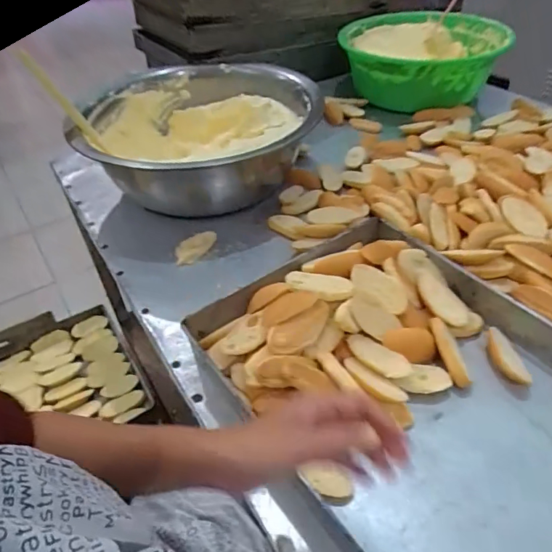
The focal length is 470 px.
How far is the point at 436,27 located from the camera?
122.5 centimetres

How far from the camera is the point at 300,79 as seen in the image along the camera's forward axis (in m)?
0.992

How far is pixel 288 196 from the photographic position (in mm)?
867

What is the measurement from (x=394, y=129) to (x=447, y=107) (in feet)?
0.489

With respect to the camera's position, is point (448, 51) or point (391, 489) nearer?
point (391, 489)

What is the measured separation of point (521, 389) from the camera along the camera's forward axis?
0.571 m

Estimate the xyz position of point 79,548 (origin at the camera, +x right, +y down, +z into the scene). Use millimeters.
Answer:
(-96, 132, 227)

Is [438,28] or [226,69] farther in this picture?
[438,28]

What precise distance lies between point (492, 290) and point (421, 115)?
653mm

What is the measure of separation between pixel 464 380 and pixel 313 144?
69.9 centimetres

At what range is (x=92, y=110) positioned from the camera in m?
0.987

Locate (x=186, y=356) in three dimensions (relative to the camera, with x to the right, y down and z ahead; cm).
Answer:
(-12.6, 11.4, 65.5)

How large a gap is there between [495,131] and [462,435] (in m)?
0.736

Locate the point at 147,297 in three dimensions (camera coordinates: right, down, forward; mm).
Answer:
(-202, 34, 736)

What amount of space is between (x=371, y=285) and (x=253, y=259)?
22.9 centimetres

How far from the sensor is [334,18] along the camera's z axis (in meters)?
1.310

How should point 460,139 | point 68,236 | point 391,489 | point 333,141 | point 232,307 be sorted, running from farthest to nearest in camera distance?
point 68,236 > point 333,141 > point 460,139 > point 232,307 > point 391,489

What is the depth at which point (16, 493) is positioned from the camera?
0.781ft

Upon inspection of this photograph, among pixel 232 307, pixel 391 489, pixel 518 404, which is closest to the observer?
pixel 391 489

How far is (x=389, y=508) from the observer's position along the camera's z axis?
0.483 meters

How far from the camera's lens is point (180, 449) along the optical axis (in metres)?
0.359

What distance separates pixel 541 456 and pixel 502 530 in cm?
10.0
